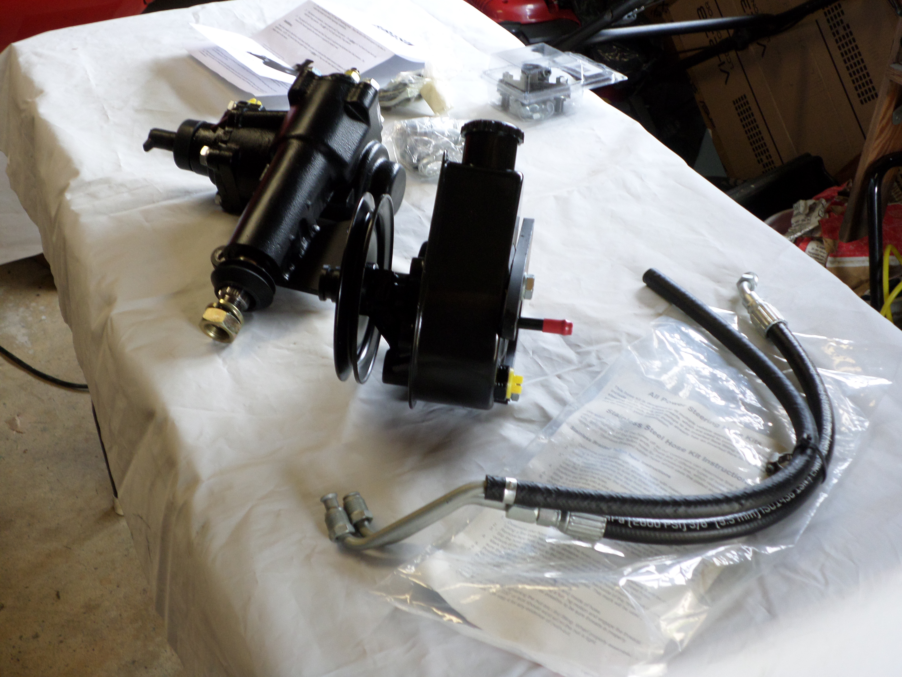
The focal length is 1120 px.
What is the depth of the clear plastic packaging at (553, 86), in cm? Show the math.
Opposite edges: (491, 102), (621, 73)
True size ≈ 18.2 cm
Size in the image = √((621 - 491)² + (102 - 73)²) = 133 px
Depth = focal length × true size / size in the image = 1120 × 18.2 / 133 = 153.3 cm
